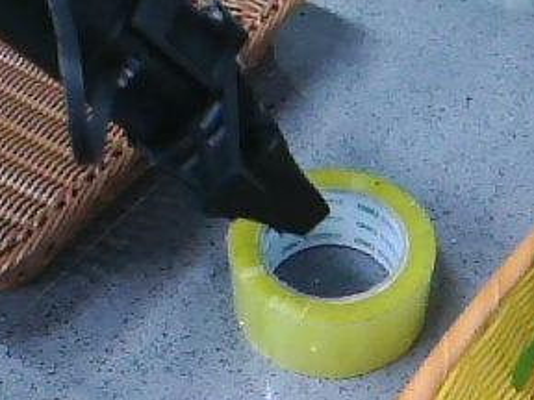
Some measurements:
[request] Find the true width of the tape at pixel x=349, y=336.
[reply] around 10.4 cm
